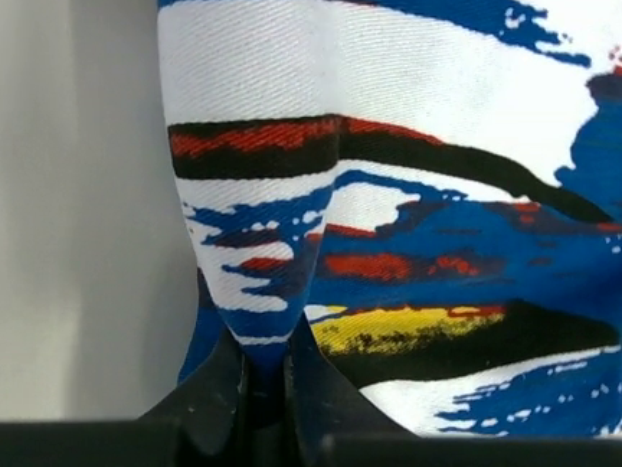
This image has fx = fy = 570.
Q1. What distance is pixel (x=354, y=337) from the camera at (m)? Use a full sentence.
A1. The depth of pixel (x=354, y=337) is 0.170 m.

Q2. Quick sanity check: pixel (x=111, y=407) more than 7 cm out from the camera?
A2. yes

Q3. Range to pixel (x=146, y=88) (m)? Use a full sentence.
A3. Relative to the camera, pixel (x=146, y=88) sits at a depth of 0.138 m.

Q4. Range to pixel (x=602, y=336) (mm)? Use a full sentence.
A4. Pixel (x=602, y=336) sits 217 mm from the camera.

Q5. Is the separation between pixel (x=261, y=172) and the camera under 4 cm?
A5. no

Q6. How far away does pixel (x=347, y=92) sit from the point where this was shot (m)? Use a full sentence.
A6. In camera coordinates, pixel (x=347, y=92) has a depth of 0.138 m.

